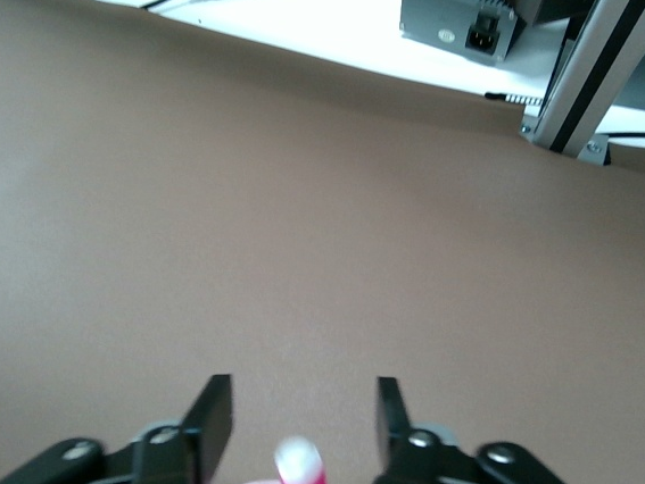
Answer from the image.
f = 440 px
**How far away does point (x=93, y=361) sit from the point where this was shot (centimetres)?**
30.8

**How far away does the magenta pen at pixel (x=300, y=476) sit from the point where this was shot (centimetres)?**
17.7

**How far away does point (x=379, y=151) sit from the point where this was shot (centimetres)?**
39.8

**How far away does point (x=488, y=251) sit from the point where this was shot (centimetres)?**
33.6

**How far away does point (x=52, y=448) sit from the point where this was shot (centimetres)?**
11.1

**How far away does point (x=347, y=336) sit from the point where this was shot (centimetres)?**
30.7

